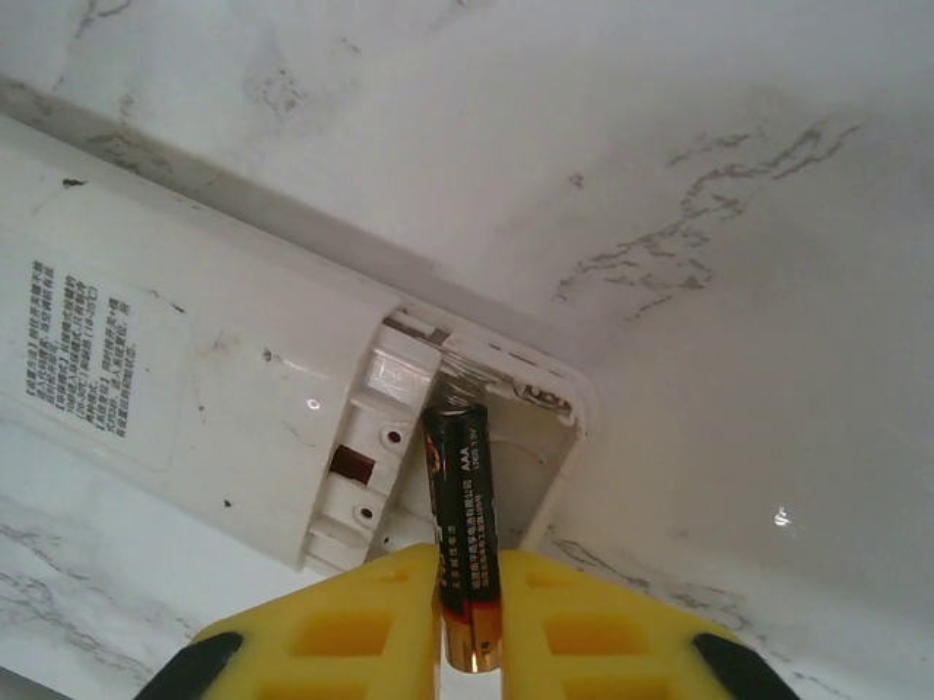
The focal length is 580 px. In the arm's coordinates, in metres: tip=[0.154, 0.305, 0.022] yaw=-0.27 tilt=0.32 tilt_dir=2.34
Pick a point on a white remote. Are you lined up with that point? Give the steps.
White remote: at (206, 372)
Spot straight below the gripper: (470, 576)
Gap right in the image ≈ -0.041 m
Gap up in the image ≈ 0.033 m
Image right, in the arm's axes = (cos(yaw), sin(yaw)) = (cos(-0.27), sin(-0.27)) = (0.964, -0.267)
Image up, in the arm's axes = (-sin(yaw), cos(yaw)) = (0.267, 0.964)
Move = gap right × image right + gap up × image up = -0.041 × (0.964, -0.267) + 0.033 × (0.267, 0.964) = (-0.031, 0.043) m
Goal = tip + move = (0.154, 0.305) + (-0.031, 0.043) = (0.123, 0.348) m
Length of the move = √((-0.031)² + 0.043²) = 0.053 m
Lined up (within 0.02 m)? 0.053 ≥ 0.02, so no
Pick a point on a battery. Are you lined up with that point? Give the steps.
Battery: at (464, 541)
Spot straight below the gripper: (470, 576)
Gap right in the image ≈ 0.001 m
Gap up in the image ≈ 0.012 m
Image right, in the arm's axes = (cos(yaw), sin(yaw)) = (cos(-0.27), sin(-0.27)) = (0.964, -0.267)
Image up, in the arm's axes = (-sin(yaw), cos(yaw)) = (0.267, 0.964)
Move = gap right × image right + gap up × image up = 0.001 × (0.964, -0.267) + 0.012 × (0.267, 0.964) = (0.004, 0.011) m
Goal = tip + move = (0.154, 0.305) + (0.004, 0.011) = (0.158, 0.316) m
Length of the move = √(0.004² + 0.011²) = 0.012 m
Lined up (within 0.02 m)? 0.012 < 0.02, so yes
